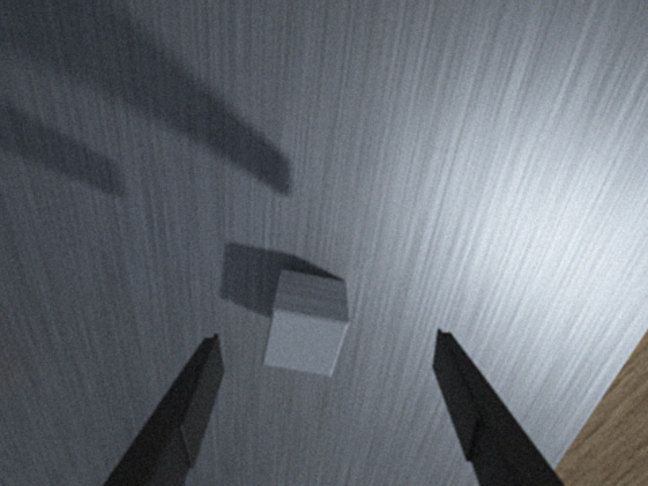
<question>How far away from the viewer does the block at (307, 323) sit? Give it in centimetres. Tell me briefly.</question>
<answer>Maybe 15.4 centimetres.</answer>
<question>At what distance from the camera does point (492, 107) appear? Give it in centimetres. Tell me briefly.</question>
<answer>It's roughly 14.4 centimetres from the lens.</answer>
<question>How much is the distance from the block at (307, 323) to point (492, 107)? Give it in centimetres. Tell me briefly.</question>
<answer>About 11.4 centimetres.</answer>
<question>How far is point (73, 143) to point (37, 462)? Give it in centimetres. Tell me briefly.</question>
<answer>I get 23.5 centimetres.</answer>
<question>What depth does the camera see point (37, 462) at? Give it in centimetres. Tell me briefly.</question>
<answer>Point (37, 462) sits about 25.5 centimetres away.</answer>
<question>Between point (585, 386) and point (578, 170), what's closest to the camera? Tell me briefly.</question>
<answer>Point (578, 170), it seems.</answer>
<question>How far is point (585, 386) away from point (578, 170)? Give it in centimetres. Tell me briefly.</question>
<answer>It's about 13.8 centimetres.</answer>
<question>What's the distance from my viewpoint to point (361, 141)? Give it in centimetres. Tell me briefly.</question>
<answer>Depth: 15.1 centimetres.</answer>
